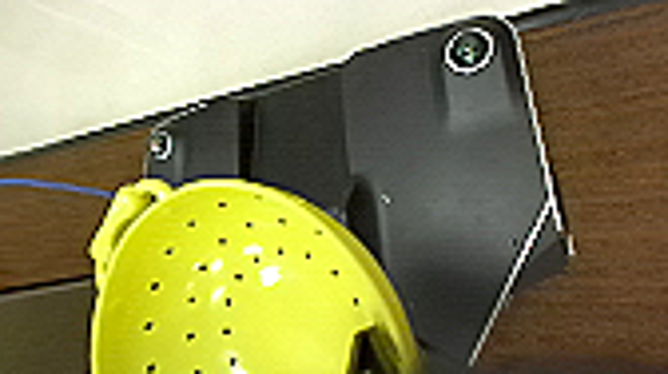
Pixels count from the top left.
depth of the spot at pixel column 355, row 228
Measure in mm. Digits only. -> 458
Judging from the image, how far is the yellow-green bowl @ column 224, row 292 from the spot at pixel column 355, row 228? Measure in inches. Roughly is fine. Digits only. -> 12
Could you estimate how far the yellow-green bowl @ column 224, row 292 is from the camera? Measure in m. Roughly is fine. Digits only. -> 0.17
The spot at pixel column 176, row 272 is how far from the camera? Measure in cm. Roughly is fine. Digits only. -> 16
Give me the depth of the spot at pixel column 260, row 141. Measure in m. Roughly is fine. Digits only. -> 0.63
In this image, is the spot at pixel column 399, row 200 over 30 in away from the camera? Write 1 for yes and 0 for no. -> 0
